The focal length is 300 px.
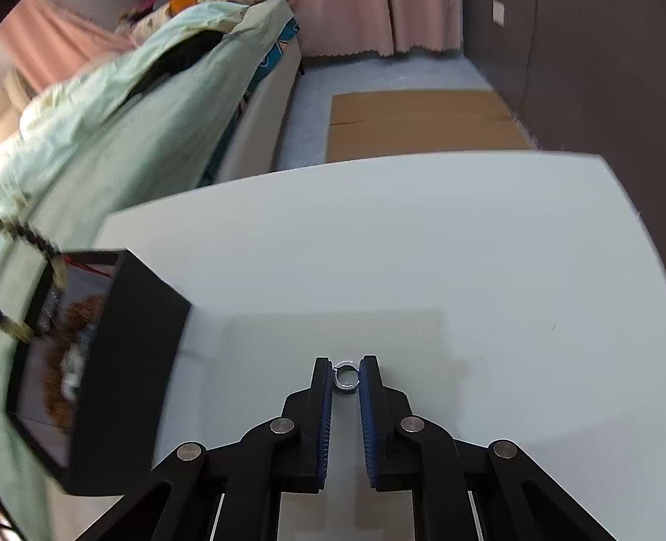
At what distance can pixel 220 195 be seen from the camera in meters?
0.206

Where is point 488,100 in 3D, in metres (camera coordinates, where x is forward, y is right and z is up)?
(0.929, 0.591, 0.670)

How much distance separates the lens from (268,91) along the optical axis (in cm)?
75.3

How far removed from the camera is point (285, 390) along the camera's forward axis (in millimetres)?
129

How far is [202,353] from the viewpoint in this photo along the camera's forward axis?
0.147 m

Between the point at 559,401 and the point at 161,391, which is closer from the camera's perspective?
the point at 559,401

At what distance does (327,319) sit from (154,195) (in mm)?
310

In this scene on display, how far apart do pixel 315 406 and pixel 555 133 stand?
93.5 cm

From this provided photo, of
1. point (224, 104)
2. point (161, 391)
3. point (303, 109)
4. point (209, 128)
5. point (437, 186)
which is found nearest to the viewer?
point (161, 391)

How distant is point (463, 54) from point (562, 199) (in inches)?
61.92

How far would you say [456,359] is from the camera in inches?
4.70

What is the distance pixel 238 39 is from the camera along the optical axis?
1.874ft

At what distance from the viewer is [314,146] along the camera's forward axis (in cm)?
93.3

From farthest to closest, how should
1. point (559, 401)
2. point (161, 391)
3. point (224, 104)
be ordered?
point (224, 104) > point (161, 391) > point (559, 401)

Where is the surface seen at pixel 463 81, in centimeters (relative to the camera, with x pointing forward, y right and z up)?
(103.5, 54.9, 82.9)

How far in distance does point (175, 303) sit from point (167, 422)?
0.067 meters

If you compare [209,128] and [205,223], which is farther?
[209,128]

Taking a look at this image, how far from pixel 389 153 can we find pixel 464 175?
74.2 cm

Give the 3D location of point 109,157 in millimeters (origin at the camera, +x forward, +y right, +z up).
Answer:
(338, -332, 174)

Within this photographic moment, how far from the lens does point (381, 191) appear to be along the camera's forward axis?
176mm

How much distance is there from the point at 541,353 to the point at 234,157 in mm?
593

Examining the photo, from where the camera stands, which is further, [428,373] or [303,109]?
[303,109]

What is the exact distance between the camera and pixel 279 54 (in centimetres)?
82.6
